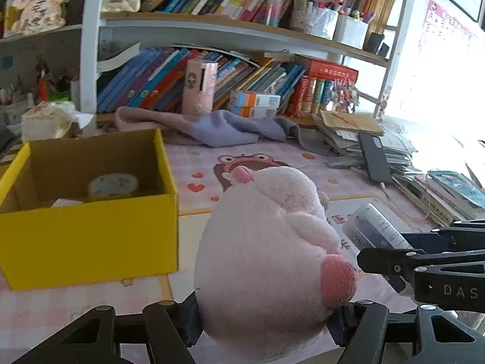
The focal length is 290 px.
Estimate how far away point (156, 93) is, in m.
0.720
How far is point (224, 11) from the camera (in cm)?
65.0
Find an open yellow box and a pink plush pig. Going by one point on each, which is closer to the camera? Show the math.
Open yellow box: at (81, 238), depth ≈ 26.4 cm
Pink plush pig: at (267, 246), depth ≈ 10.3 cm
Compare the depths: 10.3 < 26.4
Answer: pink plush pig
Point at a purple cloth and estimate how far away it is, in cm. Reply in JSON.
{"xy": [224, 132], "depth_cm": 69.1}
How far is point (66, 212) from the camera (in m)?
0.239
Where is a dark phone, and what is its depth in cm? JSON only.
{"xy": [374, 157], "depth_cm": 72.7}
